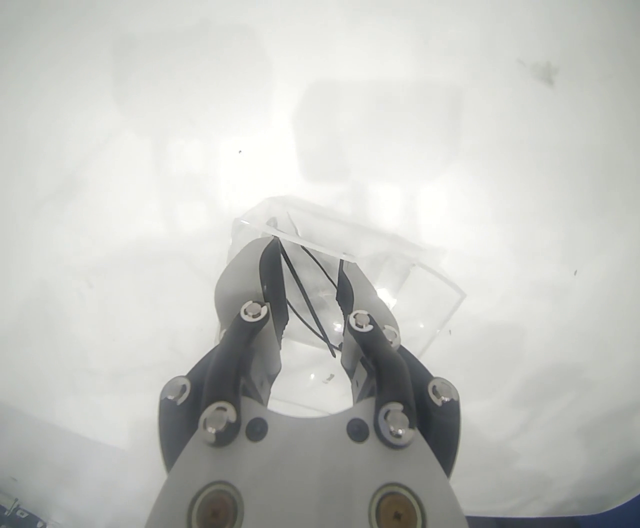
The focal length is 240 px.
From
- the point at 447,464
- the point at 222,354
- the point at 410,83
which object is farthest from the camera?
the point at 410,83

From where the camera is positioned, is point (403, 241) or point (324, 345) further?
point (324, 345)

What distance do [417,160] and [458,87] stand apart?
0.033m

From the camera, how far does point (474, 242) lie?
0.126m

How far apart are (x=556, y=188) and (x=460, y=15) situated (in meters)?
0.091

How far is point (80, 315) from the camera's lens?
0.173 m

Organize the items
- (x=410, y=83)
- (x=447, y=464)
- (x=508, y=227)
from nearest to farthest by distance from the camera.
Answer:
(x=447, y=464)
(x=410, y=83)
(x=508, y=227)

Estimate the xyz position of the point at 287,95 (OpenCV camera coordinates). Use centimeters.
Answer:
(-1.0, -7.5, 10.5)

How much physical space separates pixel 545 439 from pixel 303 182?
1.011 feet

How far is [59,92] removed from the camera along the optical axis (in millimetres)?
110

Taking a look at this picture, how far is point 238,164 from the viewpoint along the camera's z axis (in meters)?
0.119

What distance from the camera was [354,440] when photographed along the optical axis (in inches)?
2.23

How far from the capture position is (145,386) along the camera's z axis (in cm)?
20.2

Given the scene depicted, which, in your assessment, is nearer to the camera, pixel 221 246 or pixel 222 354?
pixel 222 354

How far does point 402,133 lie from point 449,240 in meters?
0.060

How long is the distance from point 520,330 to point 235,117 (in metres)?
0.208

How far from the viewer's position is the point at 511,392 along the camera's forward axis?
0.172 m

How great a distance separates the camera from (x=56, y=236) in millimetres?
146

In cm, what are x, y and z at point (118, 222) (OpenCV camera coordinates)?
(-11.5, -2.4, 13.8)

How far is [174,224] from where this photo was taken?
0.136 meters

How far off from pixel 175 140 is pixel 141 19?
53mm

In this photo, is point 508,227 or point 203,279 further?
point 203,279

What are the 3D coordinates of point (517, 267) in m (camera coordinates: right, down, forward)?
(0.117, 0.002, 0.130)
